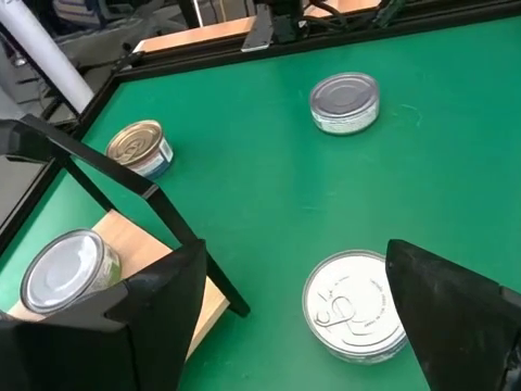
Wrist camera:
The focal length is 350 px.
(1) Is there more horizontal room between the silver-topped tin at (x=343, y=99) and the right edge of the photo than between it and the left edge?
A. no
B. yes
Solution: A. no
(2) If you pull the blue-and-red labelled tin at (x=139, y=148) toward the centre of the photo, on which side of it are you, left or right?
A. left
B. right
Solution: B. right
